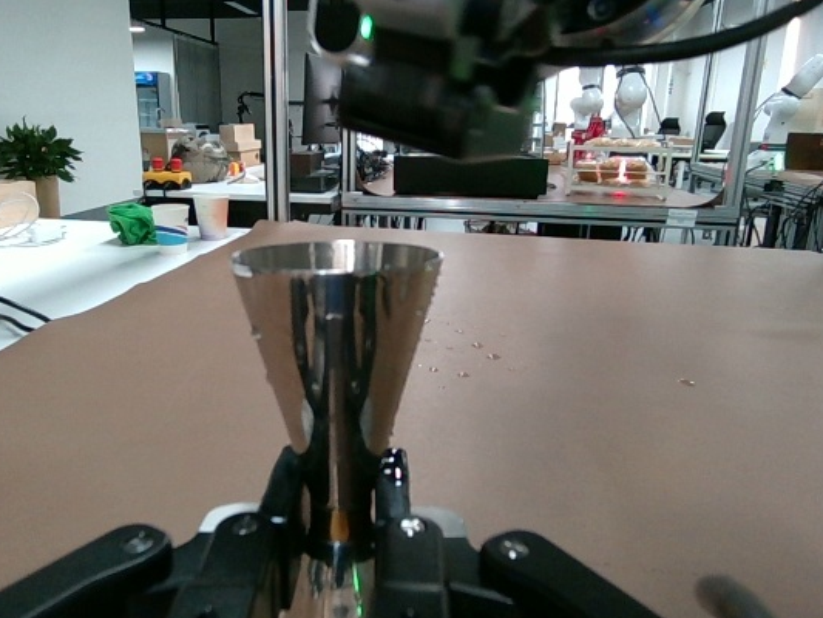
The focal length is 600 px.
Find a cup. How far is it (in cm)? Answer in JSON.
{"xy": [167, 215], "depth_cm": 107.5}
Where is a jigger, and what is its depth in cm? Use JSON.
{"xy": [335, 309], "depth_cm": 11.1}
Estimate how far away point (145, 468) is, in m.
0.408
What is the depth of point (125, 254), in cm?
106.8
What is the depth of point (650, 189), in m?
1.989
